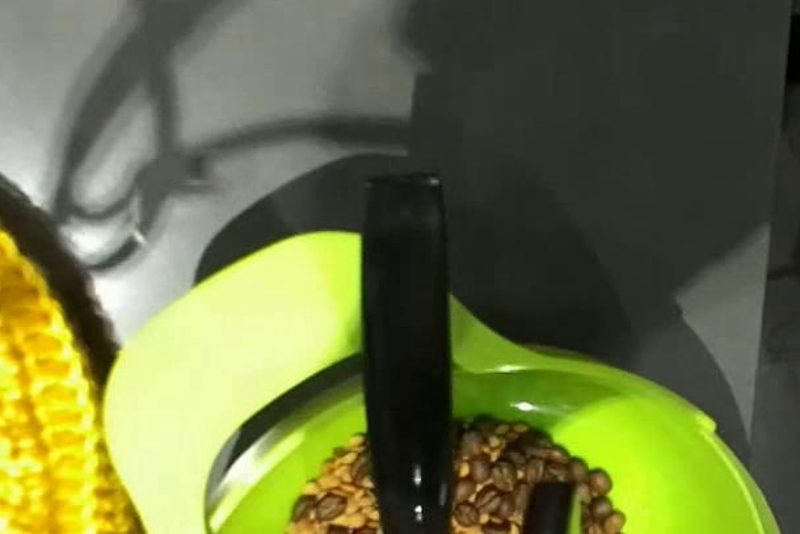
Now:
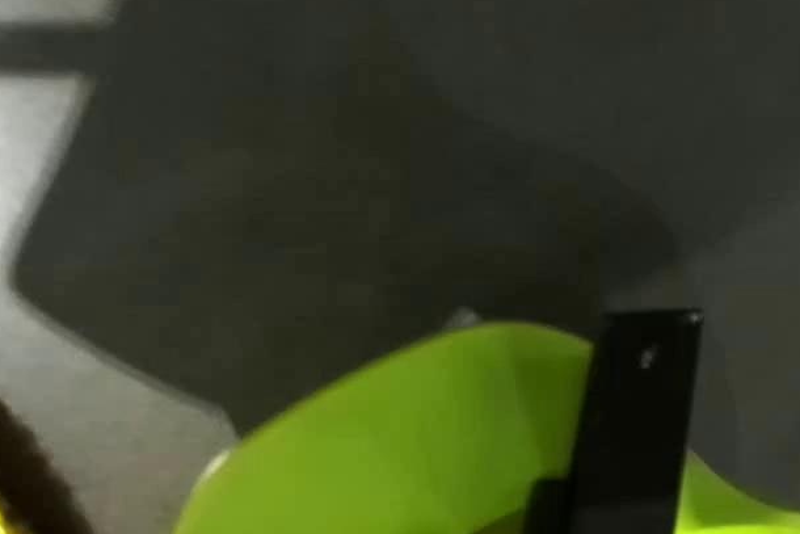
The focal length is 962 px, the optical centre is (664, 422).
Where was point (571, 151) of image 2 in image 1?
[477, 124]
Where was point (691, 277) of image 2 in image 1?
[578, 229]
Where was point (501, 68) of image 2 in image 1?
[424, 62]
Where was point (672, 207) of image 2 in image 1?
[558, 173]
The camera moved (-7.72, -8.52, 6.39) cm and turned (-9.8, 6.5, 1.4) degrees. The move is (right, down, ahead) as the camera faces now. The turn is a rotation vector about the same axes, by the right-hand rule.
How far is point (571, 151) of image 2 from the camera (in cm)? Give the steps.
In image 1: (477, 124)
Lens distortion: small
With the camera's turn undone = (477, 124) rotated by (9.8, -6.5, -1.4) degrees = (332, -75)
Parallax in x = 332 - 571 = -239 px
Pixels from centre = 332 - 664 = -332 px
Depth = (focal length · move right - pixels from centre · move ahead) / parallax = (962 · (-7.72) - (-332) · 6.39) / (-239) = (-7426.64 - (-2121.48)) / (-239) = -5305.16 / (-239) = 22.2 cm
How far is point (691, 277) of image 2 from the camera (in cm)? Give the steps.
In image 1: (578, 229)
Lens distortion: small
With the camera's turn undone = (578, 229) rotated by (9.8, -6.5, -1.4) degrees = (452, 48)
Parallax in x = 452 - 691 = -239 px
Pixels from centre = 452 - 664 = -212 px
Depth = (focal length · move right - pixels from centre · move ahead) / parallax = (962 · (-7.72) - (-212) · 6.39) / (-239) = (-7426.64 - (-1354.68)) / (-239) = -6071.96 / (-239) = 25.4 cm
